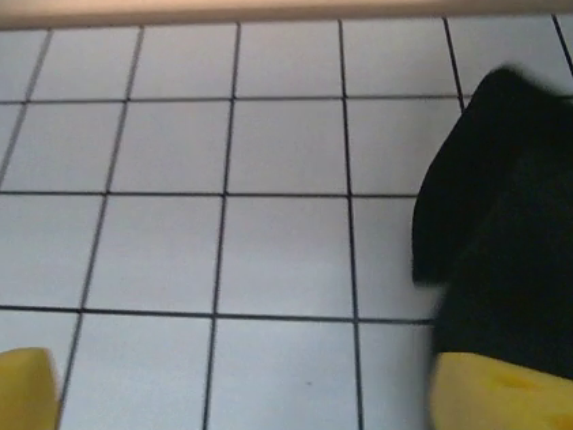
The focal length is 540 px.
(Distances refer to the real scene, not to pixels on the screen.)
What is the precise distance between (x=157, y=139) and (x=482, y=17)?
330 millimetres

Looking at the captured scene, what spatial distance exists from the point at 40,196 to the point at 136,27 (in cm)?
20.6

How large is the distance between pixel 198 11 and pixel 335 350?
0.359 m

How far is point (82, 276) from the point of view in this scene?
0.403 m

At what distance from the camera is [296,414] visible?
0.357 metres

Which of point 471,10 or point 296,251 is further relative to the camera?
point 471,10

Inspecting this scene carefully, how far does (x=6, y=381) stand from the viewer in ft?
0.246

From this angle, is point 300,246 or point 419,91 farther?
point 419,91

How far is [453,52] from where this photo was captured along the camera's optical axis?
0.502 metres

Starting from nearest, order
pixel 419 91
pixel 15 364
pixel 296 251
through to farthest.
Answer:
1. pixel 15 364
2. pixel 296 251
3. pixel 419 91

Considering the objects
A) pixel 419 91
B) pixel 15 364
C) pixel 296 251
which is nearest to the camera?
pixel 15 364

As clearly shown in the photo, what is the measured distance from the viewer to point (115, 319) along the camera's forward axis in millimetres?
387

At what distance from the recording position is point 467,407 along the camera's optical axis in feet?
0.282

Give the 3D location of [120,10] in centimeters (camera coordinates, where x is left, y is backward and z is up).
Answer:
(17.1, -53.0, 21.1)

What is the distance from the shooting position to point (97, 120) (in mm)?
474

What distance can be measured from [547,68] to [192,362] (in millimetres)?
393

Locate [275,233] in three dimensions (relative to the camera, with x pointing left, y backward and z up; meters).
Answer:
(0.009, -0.418, -0.014)

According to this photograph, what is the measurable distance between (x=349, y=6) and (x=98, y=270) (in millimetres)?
345

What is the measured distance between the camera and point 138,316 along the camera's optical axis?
1.274 ft

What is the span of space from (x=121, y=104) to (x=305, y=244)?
0.219 metres

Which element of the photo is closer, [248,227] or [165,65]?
[248,227]

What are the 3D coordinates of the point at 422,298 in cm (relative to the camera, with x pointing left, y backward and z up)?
(-9.4, -39.1, -5.8)

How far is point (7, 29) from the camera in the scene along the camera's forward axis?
1.758 ft
